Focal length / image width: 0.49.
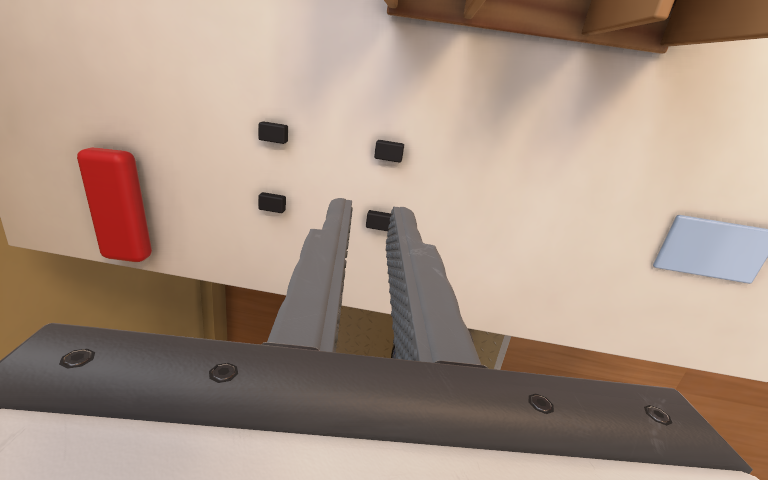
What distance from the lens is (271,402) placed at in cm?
6.4

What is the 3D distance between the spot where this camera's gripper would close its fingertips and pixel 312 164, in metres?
0.227

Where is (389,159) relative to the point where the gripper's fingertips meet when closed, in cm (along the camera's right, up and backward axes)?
(1.3, 7.2, -18.3)

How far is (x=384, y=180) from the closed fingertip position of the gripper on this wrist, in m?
0.210

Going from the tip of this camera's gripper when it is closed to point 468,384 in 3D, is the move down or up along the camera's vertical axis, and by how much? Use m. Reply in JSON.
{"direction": "down", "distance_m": 0.036}

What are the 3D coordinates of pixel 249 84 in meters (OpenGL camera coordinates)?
(-0.133, 0.154, -0.387)

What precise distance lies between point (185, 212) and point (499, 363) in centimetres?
89.7

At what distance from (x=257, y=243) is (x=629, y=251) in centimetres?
40.8

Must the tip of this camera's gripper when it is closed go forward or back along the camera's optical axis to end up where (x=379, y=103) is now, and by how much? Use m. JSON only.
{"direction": "forward", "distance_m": 0.172}

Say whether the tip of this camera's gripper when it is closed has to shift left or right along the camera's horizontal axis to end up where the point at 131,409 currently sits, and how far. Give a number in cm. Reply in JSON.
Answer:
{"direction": "left", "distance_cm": 3.0}

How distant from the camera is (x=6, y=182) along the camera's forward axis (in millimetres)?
465

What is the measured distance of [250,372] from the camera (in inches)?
2.74

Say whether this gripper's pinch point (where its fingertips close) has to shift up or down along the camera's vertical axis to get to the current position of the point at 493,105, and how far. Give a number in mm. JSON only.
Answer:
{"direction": "up", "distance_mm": 118}

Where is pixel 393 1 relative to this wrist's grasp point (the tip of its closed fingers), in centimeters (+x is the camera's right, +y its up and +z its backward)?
(1.5, 17.9, -10.1)

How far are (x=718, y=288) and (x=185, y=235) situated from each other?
59.5cm

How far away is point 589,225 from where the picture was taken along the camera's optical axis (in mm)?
405

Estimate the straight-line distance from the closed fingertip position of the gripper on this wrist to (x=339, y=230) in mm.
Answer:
48

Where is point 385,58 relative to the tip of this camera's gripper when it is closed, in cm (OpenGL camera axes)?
(0.9, 16.0, -15.6)

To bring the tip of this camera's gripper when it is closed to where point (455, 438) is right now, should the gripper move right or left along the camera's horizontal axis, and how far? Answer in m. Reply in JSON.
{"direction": "right", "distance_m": 0.019}

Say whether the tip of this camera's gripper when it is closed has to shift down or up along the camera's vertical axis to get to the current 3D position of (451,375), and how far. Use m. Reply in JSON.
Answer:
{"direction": "down", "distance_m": 0.035}
